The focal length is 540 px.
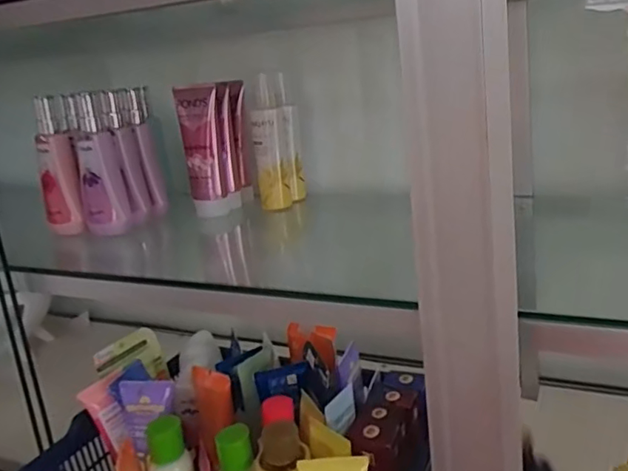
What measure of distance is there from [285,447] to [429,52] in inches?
12.36

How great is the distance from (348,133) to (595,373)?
44.6 cm

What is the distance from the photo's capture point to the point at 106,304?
1081 mm

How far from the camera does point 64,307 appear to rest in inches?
41.82

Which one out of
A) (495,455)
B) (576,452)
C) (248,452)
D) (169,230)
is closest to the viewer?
(495,455)

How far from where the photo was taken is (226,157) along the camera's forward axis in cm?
65.6

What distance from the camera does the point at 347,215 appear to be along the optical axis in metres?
0.808

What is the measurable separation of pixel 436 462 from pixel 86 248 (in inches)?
17.16

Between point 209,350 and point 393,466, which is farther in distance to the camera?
point 209,350

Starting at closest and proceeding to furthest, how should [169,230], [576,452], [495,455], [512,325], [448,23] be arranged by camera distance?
[448,23], [512,325], [495,455], [576,452], [169,230]

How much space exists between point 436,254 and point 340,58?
1.587 ft

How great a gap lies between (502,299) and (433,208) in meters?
0.067

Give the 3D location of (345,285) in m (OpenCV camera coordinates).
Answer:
(0.048, 0.073, 0.822)

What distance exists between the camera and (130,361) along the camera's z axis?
602 millimetres

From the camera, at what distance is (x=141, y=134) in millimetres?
639

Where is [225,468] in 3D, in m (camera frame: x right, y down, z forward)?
(-0.068, 0.182, 0.459)

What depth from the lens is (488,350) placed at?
1.090ft

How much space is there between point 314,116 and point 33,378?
0.434 meters

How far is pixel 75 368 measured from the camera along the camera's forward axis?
38.79 inches

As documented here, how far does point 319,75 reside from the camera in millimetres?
721

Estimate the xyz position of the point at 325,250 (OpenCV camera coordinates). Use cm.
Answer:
(1.9, 2.0, 79.2)

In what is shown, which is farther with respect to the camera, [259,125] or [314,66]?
[314,66]

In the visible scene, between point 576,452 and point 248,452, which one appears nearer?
point 248,452
